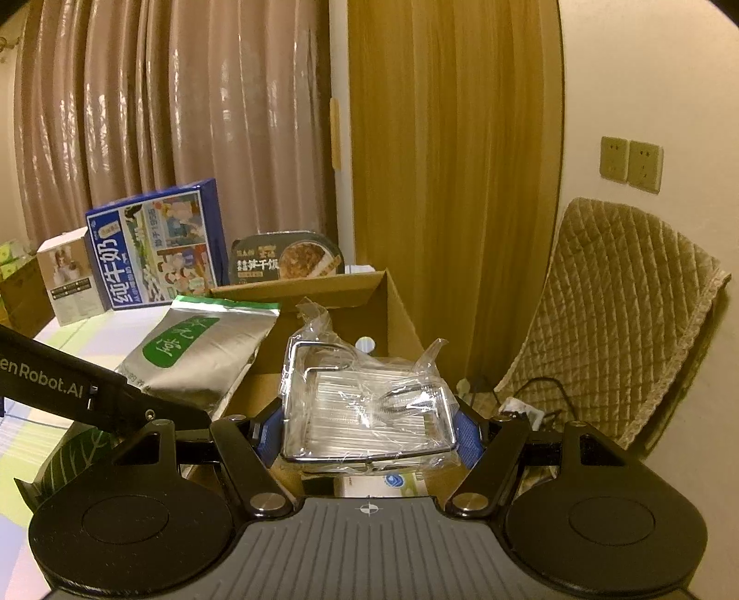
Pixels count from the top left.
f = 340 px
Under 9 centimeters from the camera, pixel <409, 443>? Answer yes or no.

no

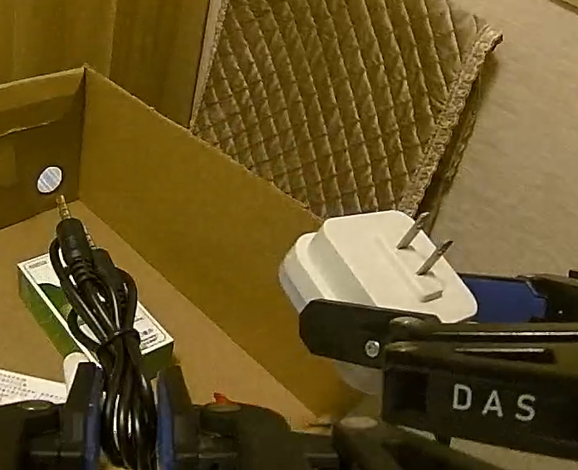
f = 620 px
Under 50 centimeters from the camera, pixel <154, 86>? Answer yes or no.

no

